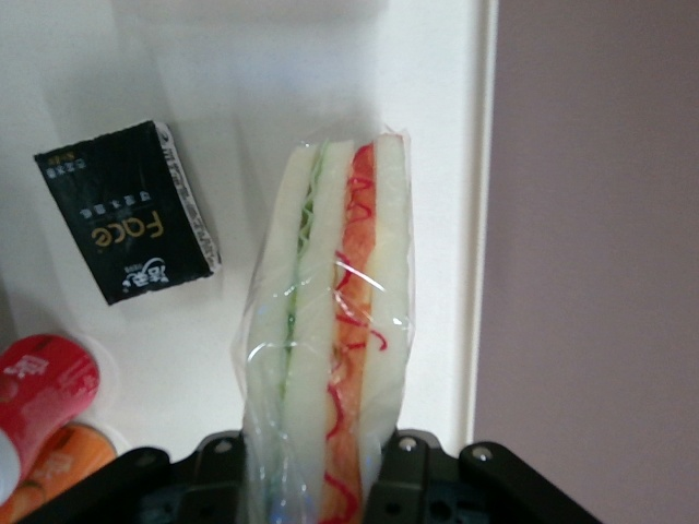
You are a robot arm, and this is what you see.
To line the gripper up with the small black packet @ column 117, row 185, it needs to move 9.2 cm left.
Going by the hand-eye camera, the hand must shift toward the small black packet @ column 117, row 185 up.
The camera's distance to the small black packet @ column 117, row 185 comes out to 17.9 cm.
